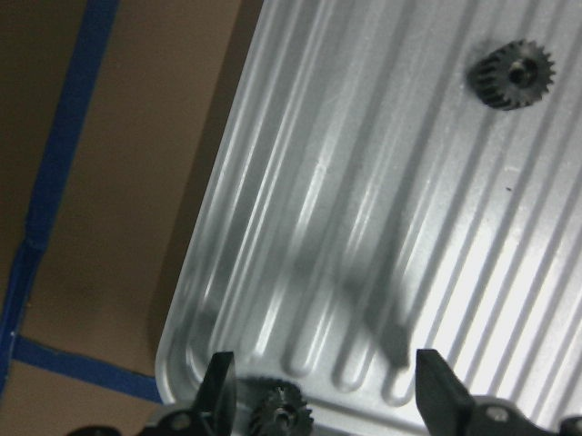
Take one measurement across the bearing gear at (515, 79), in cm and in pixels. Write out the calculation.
Actual span ≈ 2.1 cm
Edges: (499, 49), (529, 105)
Apparent span = √((529 - 499)² + (105 - 49)²) = 64 px
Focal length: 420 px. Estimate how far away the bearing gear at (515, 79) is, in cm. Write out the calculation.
Distance from the camera = focal length · actual span / apparent span = 420 · 2.1 / 64 = 13.8 cm
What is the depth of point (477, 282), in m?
0.15
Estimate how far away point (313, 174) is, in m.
0.15
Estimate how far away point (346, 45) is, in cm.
14.1
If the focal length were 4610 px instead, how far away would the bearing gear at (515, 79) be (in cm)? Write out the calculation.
Distance from the camera = focal length · actual span / apparent span = 4610 · 2.1 / 64 = 151.3 cm
